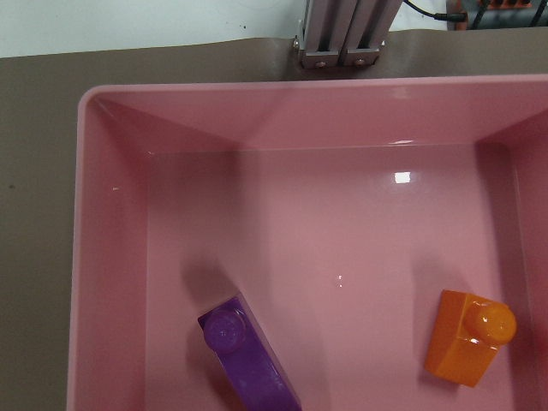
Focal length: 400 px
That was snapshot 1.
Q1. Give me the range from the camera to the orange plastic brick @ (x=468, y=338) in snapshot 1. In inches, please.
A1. 10.7

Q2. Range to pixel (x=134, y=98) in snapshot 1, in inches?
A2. 9.6

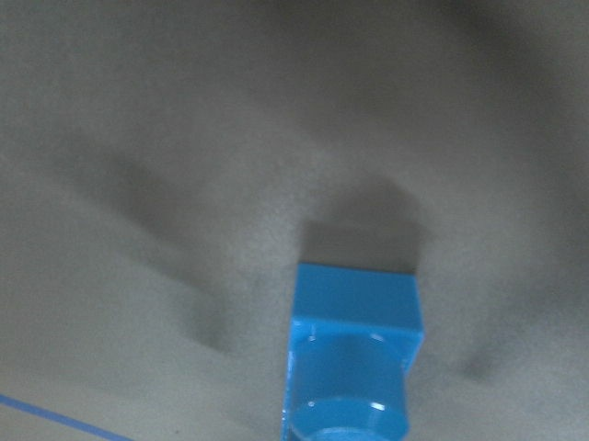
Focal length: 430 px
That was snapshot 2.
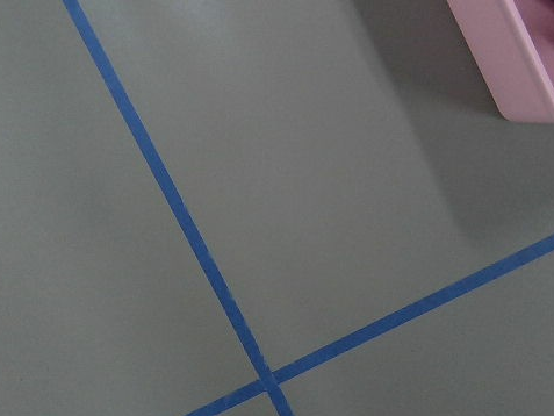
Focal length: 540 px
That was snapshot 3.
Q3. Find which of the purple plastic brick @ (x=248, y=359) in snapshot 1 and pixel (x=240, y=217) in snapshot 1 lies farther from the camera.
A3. pixel (x=240, y=217) in snapshot 1

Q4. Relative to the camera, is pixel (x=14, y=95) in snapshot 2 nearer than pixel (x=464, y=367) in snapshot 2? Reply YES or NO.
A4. YES

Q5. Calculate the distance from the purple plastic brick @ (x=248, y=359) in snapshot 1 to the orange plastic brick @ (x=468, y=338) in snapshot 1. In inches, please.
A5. 6.0

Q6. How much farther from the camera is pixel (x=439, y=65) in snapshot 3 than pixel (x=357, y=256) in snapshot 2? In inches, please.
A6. 9.9

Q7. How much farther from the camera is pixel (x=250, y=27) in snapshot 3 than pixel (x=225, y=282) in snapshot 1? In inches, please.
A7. 2.3

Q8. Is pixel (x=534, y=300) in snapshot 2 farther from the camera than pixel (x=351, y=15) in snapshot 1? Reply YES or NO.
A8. NO

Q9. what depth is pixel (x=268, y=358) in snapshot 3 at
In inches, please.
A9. 15.5

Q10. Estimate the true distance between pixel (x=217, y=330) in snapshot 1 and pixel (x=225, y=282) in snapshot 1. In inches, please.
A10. 2.5

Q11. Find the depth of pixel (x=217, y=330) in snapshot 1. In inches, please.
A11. 10.0

